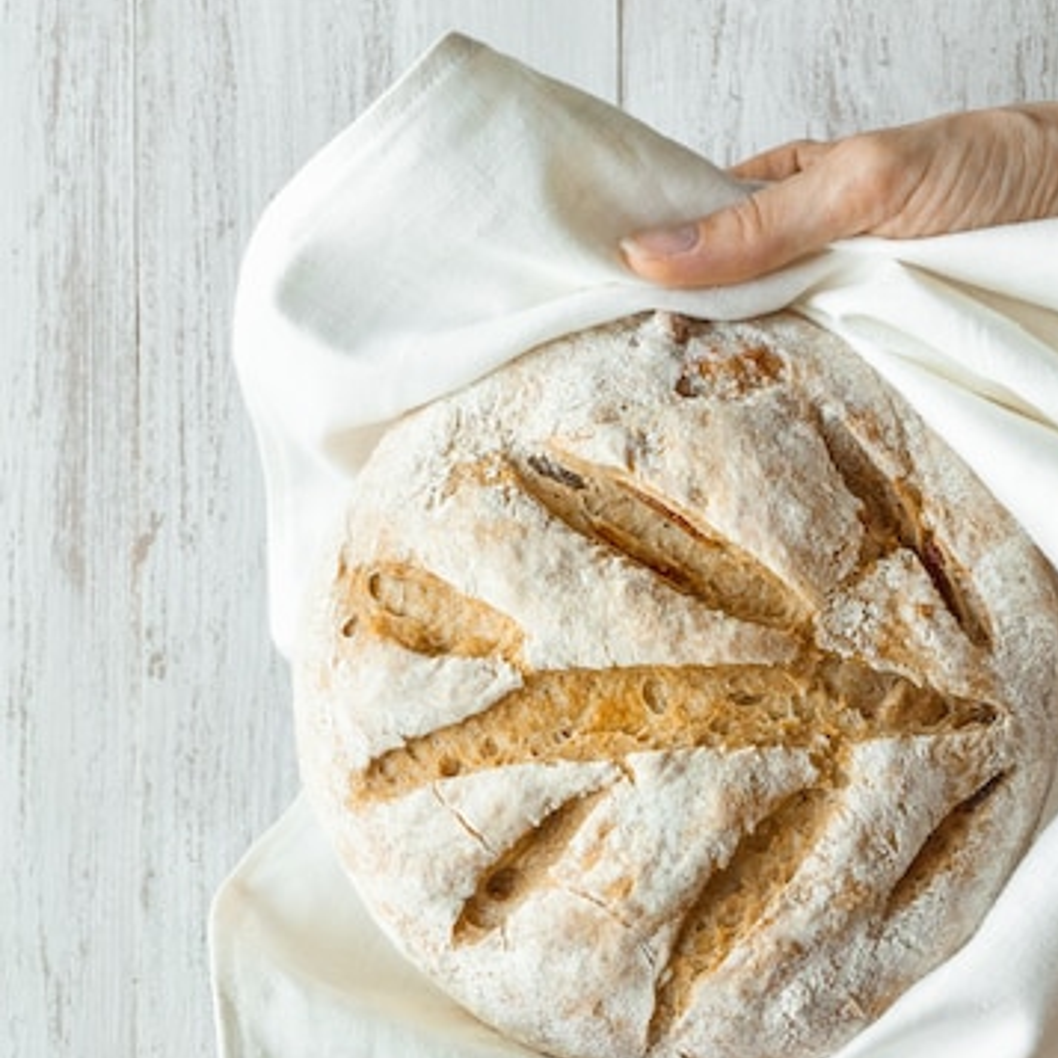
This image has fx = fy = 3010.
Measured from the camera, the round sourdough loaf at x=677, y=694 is 0.835m away.
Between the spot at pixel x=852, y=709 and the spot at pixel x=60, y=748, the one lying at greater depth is the spot at pixel x=60, y=748.
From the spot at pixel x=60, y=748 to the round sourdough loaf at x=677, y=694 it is 0.313m.
